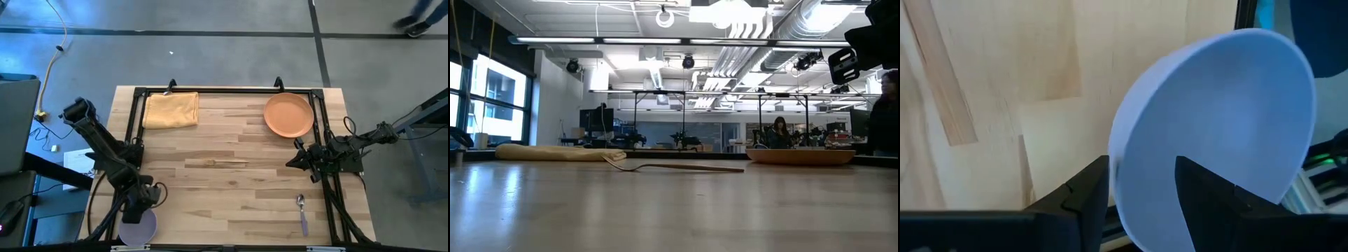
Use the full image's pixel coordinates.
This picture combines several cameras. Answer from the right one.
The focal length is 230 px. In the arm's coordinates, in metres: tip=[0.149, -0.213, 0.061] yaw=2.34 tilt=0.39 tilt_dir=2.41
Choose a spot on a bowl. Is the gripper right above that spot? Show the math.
Bowl: at (1229, 120)
Spot straight below the gripper: (1101, 123)
Gap right in the picture: about 0.085 m
Gap up in the picture: about 0.006 m
Picture right, in the arm's axes = (cos(yaw), sin(yaw)) = (cos(2.34), sin(2.34)) = (-0.696, 0.718)
Picture up, in the arm's axes = (-sin(yaw), cos(yaw)) = (-0.718, -0.696)
Move = gap right * picture right + gap up * picture up = 0.085 * (-0.696, 0.718) + 0.006 * (-0.718, -0.696) = (-0.063, 0.057) m
New position = tip + move = (0.149, -0.213) + (-0.063, 0.057) = (0.086, -0.156) m
Distance to move = sqrt((-0.063)^2 + 0.057^2) = 0.085 m
Lined up (within 0.02 m)? 0.085 >= 0.02, so no
